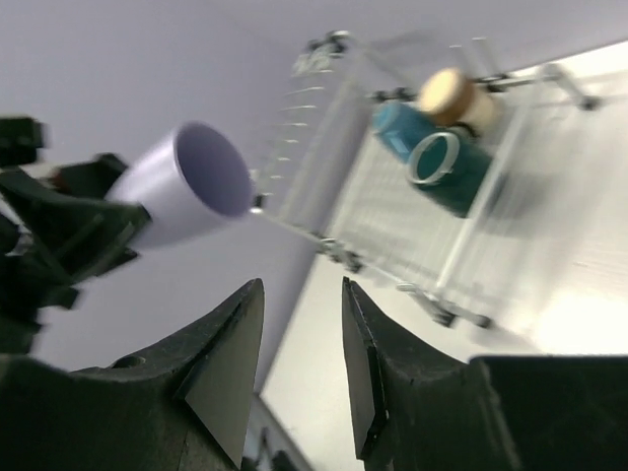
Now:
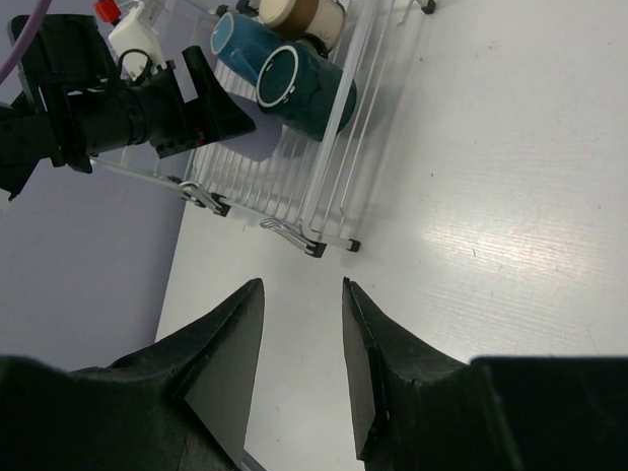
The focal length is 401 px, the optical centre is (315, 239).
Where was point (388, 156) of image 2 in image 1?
[531, 240]
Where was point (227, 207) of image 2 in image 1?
[360, 266]
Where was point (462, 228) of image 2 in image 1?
[612, 323]
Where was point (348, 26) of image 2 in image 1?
[500, 116]
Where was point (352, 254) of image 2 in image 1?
[484, 330]
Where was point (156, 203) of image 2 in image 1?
[297, 255]
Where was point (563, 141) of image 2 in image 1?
out of view
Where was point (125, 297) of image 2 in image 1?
hidden
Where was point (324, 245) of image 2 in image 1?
[457, 317]
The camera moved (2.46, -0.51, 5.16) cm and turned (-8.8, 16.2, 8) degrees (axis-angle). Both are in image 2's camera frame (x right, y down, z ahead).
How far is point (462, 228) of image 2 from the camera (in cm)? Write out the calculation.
Match in image 1: (612, 323)
Lens distortion: small
With the camera's turn undone = (612, 323) rotated by (8.8, -16.2, -8) degrees = (465, 224)
Shift in y = 224 - 228 = -4 px, too small to triangulate
Depth: about 39.5 cm
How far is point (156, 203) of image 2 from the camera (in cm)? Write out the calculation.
Match in image 1: (297, 255)
Lens distortion: small
With the camera's turn undone = (297, 255) rotated by (8.8, -16.2, -8) degrees = (177, 203)
Shift in x = 177 - 156 = 21 px
Pixels from centre = 177 - 315 = -138 px
Depth = (focal length * move right - pixels from centre * move ahead) / shift = (401 * 2.46 - (-138) * 5.16) / 21 = (986.46 - (-712.08)) / 21 = 1698.54 / 21 = 80.9 cm
